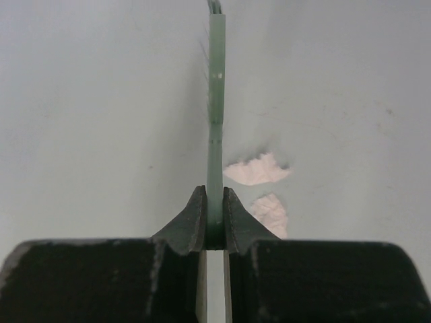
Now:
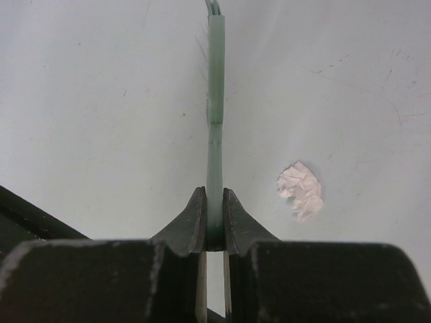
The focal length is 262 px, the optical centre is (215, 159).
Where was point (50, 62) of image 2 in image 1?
[21, 133]
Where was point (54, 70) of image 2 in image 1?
[25, 140]
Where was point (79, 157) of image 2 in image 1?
[53, 219]
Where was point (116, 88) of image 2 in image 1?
[85, 150]
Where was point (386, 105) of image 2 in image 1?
[327, 135]
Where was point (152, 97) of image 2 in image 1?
[120, 154]
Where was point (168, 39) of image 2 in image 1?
[129, 101]
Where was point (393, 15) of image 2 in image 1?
[318, 62]
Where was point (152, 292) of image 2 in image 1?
on the gripper
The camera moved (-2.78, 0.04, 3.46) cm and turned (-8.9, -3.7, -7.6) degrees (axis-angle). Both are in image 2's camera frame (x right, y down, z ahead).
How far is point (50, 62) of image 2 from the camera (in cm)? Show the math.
Same point in image 1: (21, 133)
Lens distortion: small
With the camera's turn undone = (21, 133) rotated by (8.9, 3.7, 7.6) degrees = (48, 69)
Disparity in y = 69 − 62 = 7 px, too small to triangulate
Estimated depth ≈ 44.4 cm
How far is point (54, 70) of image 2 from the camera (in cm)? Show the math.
Same point in image 1: (25, 140)
Lens distortion: small
With the camera's turn undone = (25, 140) rotated by (8.9, 3.7, 7.6) degrees = (51, 76)
Disparity in y = 76 − 70 = 6 px, too small to triangulate
Estimated depth ≈ 44.2 cm
